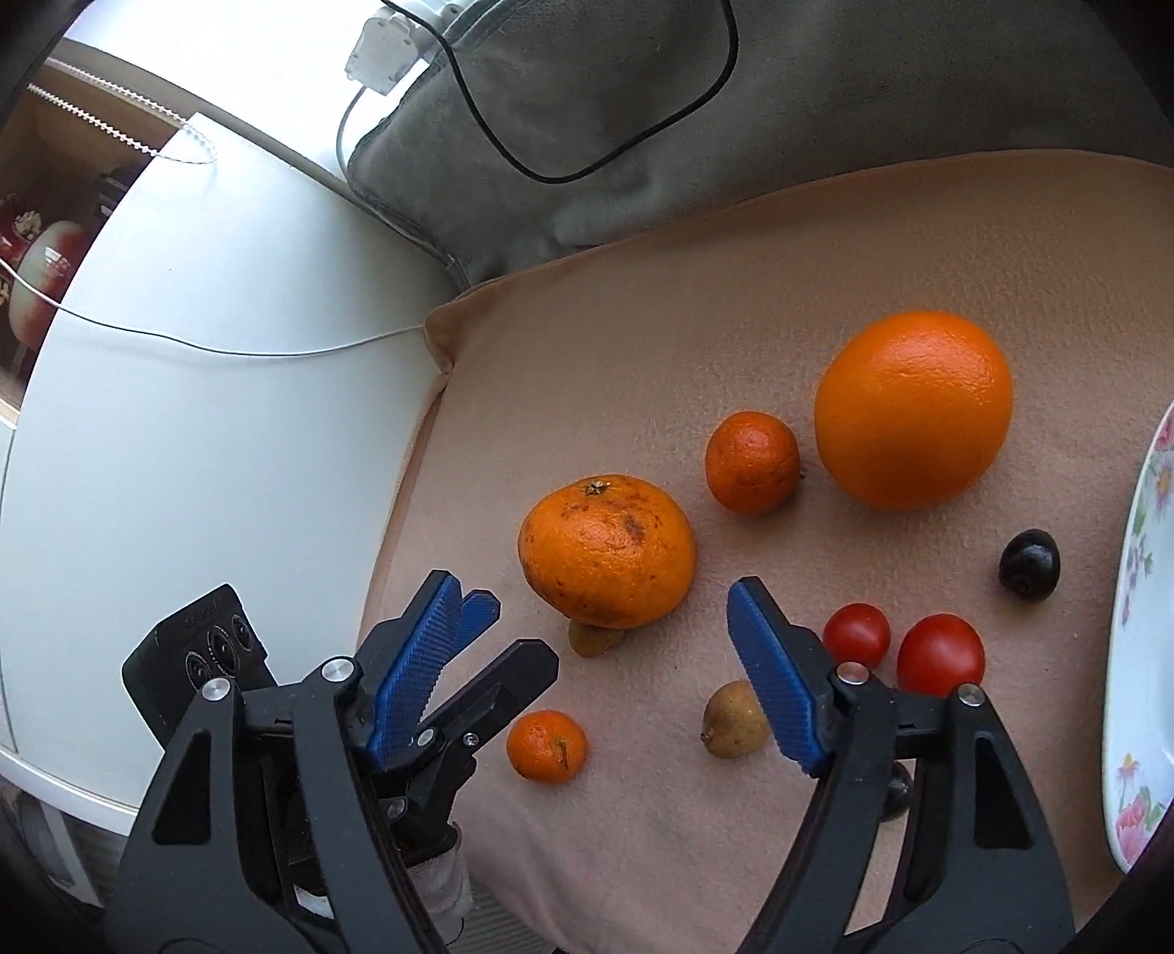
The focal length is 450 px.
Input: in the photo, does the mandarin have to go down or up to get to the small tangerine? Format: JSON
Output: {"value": "down"}
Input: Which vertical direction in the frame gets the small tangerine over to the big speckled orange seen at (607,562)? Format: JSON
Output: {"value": "up"}
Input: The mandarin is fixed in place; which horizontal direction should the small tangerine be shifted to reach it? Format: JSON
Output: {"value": "right"}
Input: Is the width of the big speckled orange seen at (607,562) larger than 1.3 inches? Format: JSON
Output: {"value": true}
